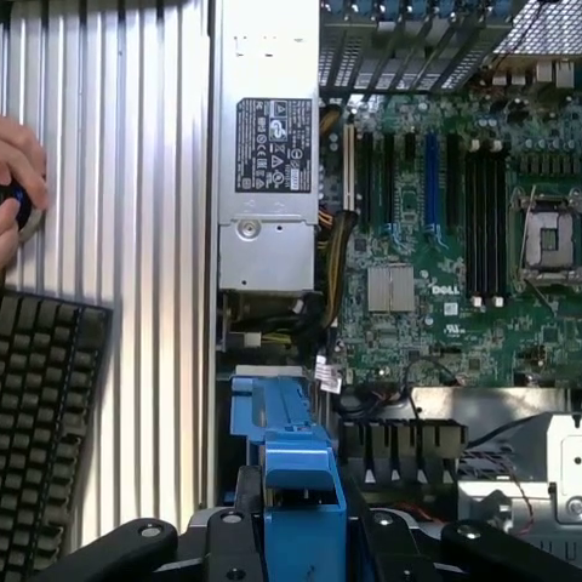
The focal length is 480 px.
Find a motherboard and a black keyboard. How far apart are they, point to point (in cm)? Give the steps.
Motherboard: at (496, 197), depth ≈ 45.5 cm
Black keyboard: at (33, 375), depth ≈ 44.2 cm
Difference across the image ≈ 47.0 cm
Depth difference = 45.5 − 44.2 = 1.3 cm
Straight-line distance = √(difference across the image² + depth difference²) = √(47.0² + 1.3²) = 47.0 cm
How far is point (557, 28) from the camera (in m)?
0.388
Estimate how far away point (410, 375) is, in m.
0.451
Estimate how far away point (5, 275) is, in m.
0.481
